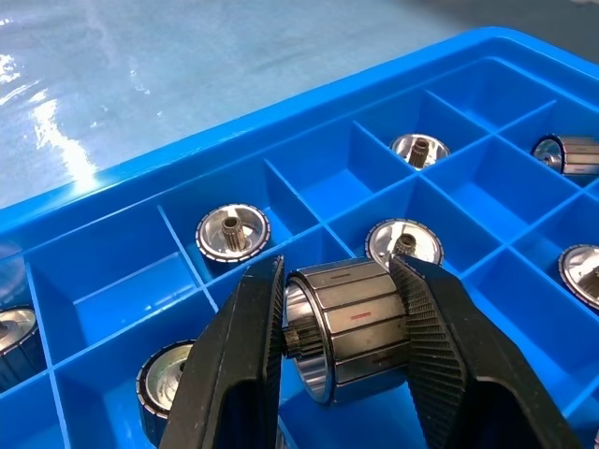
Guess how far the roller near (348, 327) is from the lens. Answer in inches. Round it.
Roughly 3 inches.
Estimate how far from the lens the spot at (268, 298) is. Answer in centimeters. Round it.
That's 8 centimeters.
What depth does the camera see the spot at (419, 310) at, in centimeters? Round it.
Around 8 centimeters.
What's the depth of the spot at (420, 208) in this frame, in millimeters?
175 millimeters.
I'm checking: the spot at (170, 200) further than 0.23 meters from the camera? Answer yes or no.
no
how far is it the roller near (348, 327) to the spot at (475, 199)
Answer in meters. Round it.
Around 0.15 meters.
